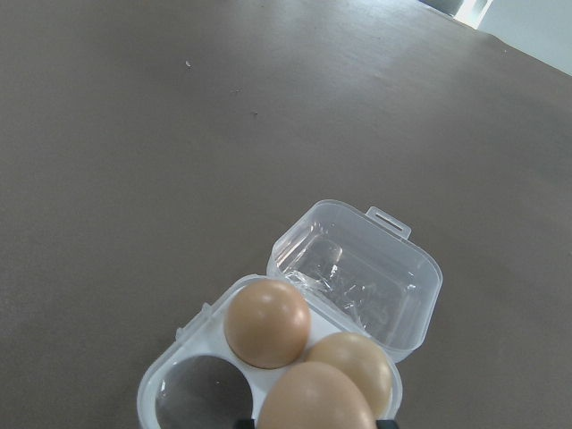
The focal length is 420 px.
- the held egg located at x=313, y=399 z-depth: 14.7 centimetres.
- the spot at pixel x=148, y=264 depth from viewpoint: 25.5 centimetres.
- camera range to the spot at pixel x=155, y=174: 31.3 centimetres.
